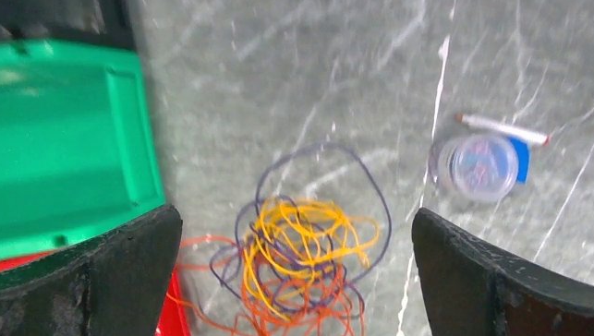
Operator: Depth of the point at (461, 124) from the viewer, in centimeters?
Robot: 38.7 centimeters.
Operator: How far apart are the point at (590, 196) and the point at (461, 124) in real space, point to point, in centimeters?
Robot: 18.7 centimeters.
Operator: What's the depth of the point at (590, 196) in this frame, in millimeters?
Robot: 430 millimeters.
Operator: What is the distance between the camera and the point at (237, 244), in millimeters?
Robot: 344 millimeters.
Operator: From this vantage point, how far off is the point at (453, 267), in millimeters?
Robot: 103 millimeters.
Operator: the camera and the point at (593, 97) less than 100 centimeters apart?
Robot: Yes.
